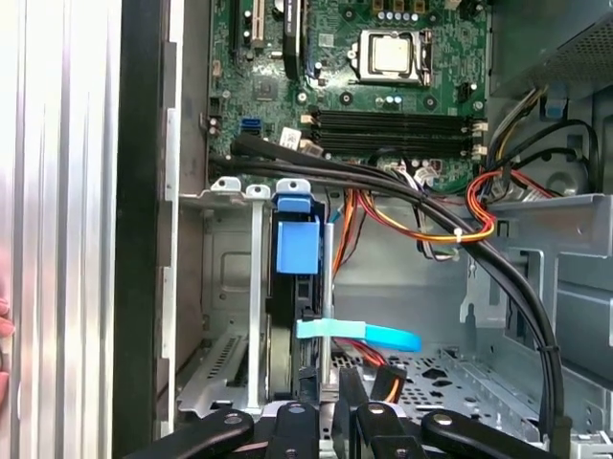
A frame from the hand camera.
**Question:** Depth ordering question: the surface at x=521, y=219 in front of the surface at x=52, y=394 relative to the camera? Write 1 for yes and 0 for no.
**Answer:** 1

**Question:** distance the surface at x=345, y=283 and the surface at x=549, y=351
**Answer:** Just about 17.1 cm.

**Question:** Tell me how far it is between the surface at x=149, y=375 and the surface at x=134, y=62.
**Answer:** I'd say 14.5 cm.

